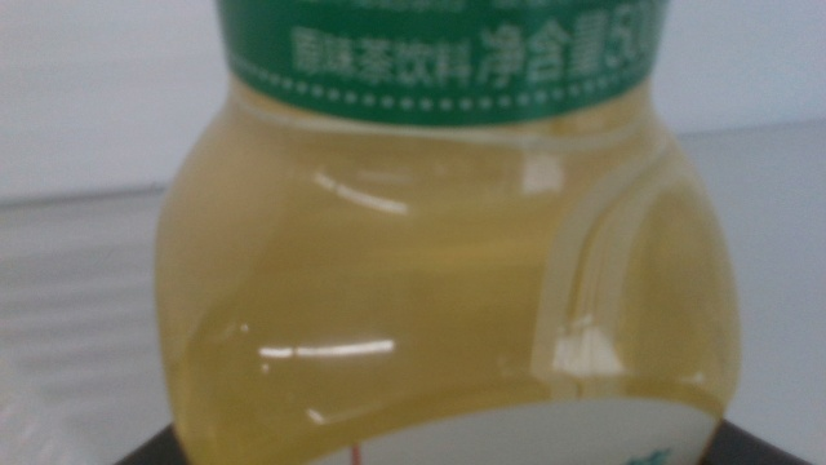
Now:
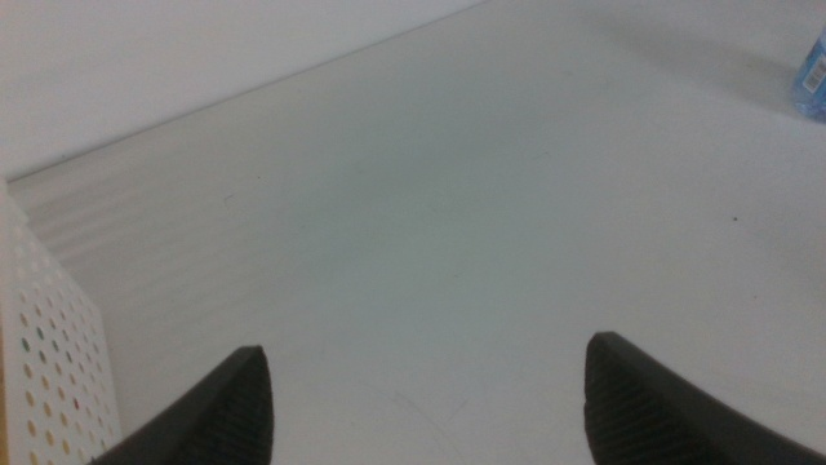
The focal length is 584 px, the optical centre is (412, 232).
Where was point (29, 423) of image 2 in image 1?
out of view
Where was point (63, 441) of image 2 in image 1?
out of view
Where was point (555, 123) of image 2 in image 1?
out of view
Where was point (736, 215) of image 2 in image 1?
out of view
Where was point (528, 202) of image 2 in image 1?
out of view
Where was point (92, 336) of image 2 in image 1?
out of view
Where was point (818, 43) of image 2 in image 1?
out of view
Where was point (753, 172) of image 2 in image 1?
out of view
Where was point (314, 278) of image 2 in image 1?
out of view
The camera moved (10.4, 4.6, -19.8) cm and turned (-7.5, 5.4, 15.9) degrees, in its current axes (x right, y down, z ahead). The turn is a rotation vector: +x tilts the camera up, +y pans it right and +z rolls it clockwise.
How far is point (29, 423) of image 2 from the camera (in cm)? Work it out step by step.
Match in image 1: out of view, so can't triangulate
Depth by eye ≈ 27.1 cm
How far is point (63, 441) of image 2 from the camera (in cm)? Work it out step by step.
Match in image 1: out of view, so can't triangulate
Depth by eye ≈ 30.1 cm
